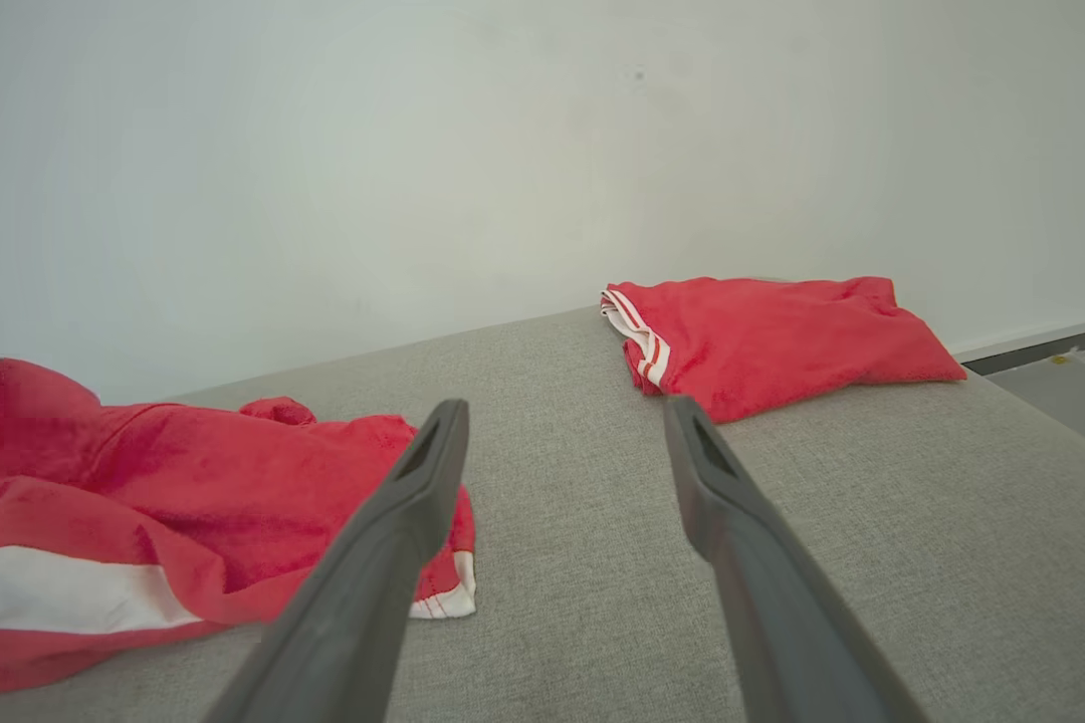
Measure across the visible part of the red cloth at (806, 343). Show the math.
True size ≈ 20.7 cm
Edge pixels: (626, 356), (934, 335)
Size in pixels = √((934 - 626)² + (356 - 335)²) = 309 px
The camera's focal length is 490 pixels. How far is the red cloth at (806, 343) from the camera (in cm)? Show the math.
Distance from the camera = focal length × true size / size in pixels = 490 × 20.7 / 309 = 32.8 cm
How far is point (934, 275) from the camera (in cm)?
71.9
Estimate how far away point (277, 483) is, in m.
0.233
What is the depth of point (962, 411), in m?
0.285
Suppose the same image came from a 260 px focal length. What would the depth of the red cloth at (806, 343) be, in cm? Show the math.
Distance from the camera = focal length × true size / size in pixels = 260 × 20.7 / 309 = 17.4 cm
